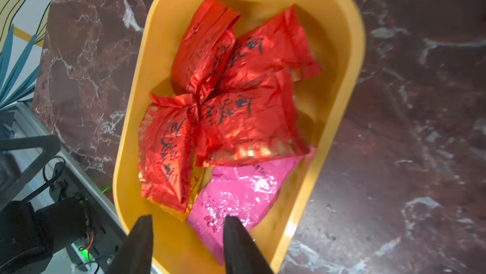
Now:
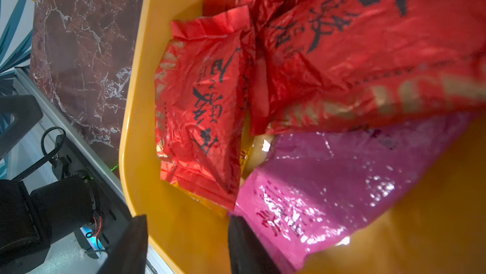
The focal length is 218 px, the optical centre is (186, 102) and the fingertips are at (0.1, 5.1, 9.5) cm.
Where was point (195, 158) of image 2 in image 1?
[163, 181]
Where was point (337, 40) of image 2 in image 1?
[228, 121]
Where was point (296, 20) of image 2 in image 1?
[214, 105]
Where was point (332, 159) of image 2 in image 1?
[239, 181]
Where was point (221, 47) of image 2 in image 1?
[177, 115]
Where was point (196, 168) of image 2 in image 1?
[164, 188]
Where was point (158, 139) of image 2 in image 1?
[140, 169]
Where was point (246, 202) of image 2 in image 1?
[197, 211]
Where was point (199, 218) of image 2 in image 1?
[167, 224]
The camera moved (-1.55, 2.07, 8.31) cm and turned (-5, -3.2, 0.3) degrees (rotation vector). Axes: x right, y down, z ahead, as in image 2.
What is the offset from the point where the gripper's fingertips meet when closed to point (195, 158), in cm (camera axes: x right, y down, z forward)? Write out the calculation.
Match in image 1: (163, 181)
Lens distortion: small
With the camera's turn undone = (163, 181) rotated by (5, 3.2, -0.3) degrees = (176, 160)
Parallax in x = 176 - 195 = -19 px
Pixels from centre = 176 - 186 = -10 px
Depth = (focal length · move right - pixels from centre · move ahead) / parallax = (218 · (-1.55) - (-10) · 8.31) / (-19) = (-337.9 - (-83.1)) / (-19) = -254.8 / (-19) = 13.4 cm
Right of the camera ≈ 0.6 cm
Down from the camera ≈ 3.2 cm
Offset = (right, down, depth) - fingertips = (0.6, 3.2, 13.4) - (0.1, 5.1, 9.5) = (0.5, -1.9, 3.9) cm
Between the fingers? no
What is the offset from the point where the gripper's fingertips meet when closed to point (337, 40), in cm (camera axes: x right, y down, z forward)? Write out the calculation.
Match in image 1: (228, 121)
Lens distortion: small
With the camera's turn undone = (228, 121) rotated by (5, 3.2, -0.3) degrees = (241, 102)
Parallax in x = 241 - 337 = -96 px
Pixels from centre = 241 - 186 = 55 px
Depth = (focal length · move right - pixels from centre · move ahead) / parallax = (218 · (-1.55) - 55 · 8.31) / (-96) = (-337.9 - 457.05) / (-96) = -794.95 / (-96) = 8.3 cm
Right of the camera ≈ 5.7 cm
Down from the camera ≈ -2.2 cm
Offset = (right, down, depth) - fingertips = (5.7, -2.2, 8.3) - (0.1, 5.1, 9.5) = (5.6, -7.3, -1.2) cm
Between the fingers? no
